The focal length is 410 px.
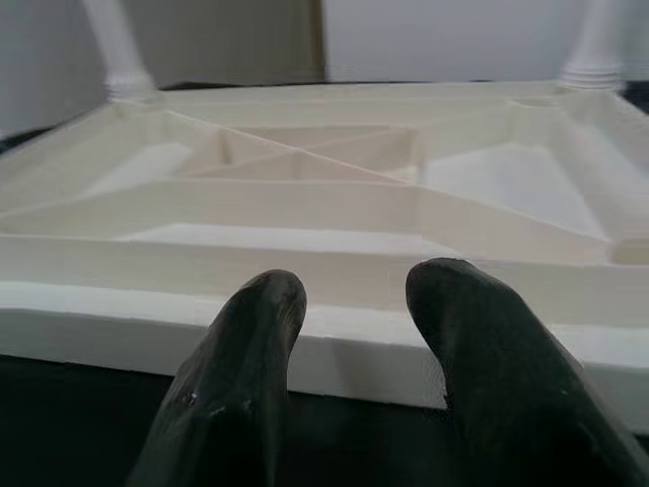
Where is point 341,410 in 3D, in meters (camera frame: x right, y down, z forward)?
(0.006, 0.057, 0.136)

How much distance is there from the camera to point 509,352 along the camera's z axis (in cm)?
6.3

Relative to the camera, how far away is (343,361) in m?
0.124

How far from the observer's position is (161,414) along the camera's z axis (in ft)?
0.203

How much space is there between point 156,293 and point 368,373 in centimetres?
8.2

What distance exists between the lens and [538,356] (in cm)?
6.1

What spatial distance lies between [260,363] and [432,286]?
4.2 centimetres

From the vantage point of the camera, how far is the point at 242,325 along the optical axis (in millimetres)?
69

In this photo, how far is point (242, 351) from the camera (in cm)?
6.4

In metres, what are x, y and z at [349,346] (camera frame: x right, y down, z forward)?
(0.007, 0.032, 0.120)

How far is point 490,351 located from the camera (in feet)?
0.216

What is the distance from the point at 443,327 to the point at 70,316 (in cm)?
13.3

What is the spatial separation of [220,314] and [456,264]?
50 millimetres

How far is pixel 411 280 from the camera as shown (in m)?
0.097

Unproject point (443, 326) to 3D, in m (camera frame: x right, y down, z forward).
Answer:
(0.024, 0.017, 0.081)

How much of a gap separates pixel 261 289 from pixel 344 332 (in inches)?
1.81

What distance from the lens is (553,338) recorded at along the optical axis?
64 millimetres
